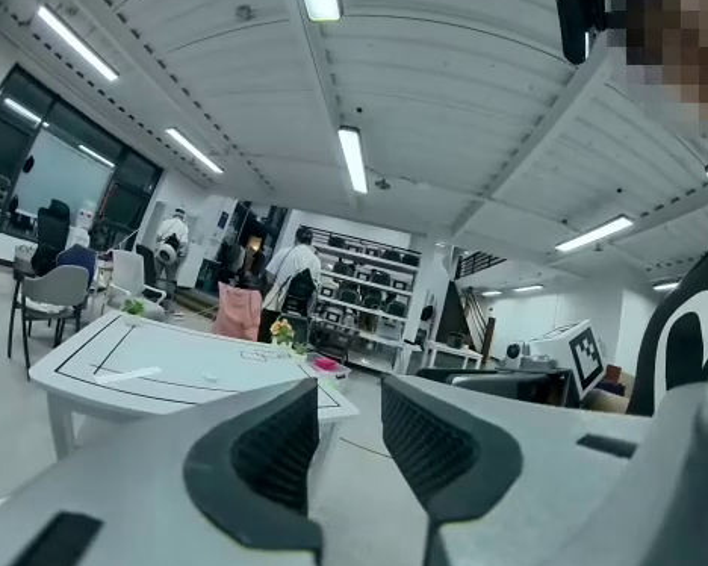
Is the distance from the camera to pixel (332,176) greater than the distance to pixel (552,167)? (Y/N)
Y.
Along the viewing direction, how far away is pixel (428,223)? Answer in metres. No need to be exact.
Somewhere near 4.2 m.
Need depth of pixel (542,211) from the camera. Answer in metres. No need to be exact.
Depth: 2.6 m.
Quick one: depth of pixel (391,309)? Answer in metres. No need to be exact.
The camera is 3.8 m from pixel (391,309).
